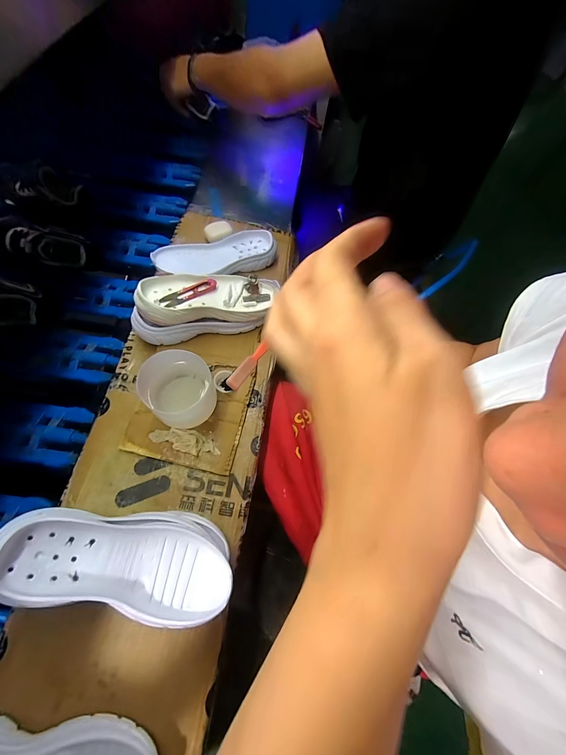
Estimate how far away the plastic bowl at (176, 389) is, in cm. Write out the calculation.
Opposite edges: (136, 389), (216, 389)
Real size: about 11.7 cm
Apparent size = 216 - 136 = 80 px
Focal length: about 290 px
Distance = focal length * real size / apparent size = 290 * 11.7 / 80 = 42.4 cm
